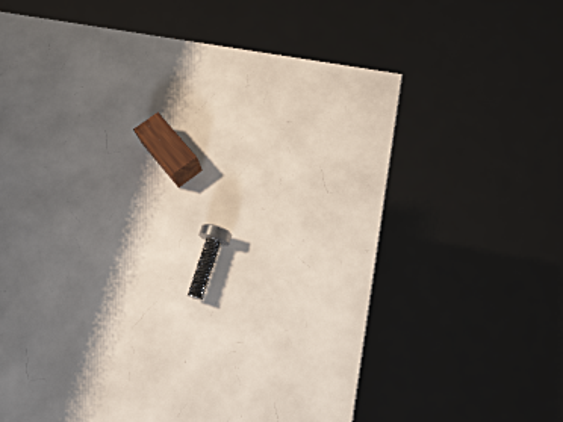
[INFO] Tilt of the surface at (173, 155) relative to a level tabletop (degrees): 0
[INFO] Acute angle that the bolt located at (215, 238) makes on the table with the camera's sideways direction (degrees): 75
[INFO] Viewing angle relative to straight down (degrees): 21
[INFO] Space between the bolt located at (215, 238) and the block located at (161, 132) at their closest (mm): 69
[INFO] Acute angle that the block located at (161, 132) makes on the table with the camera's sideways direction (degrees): 50
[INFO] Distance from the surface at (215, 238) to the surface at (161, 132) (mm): 152
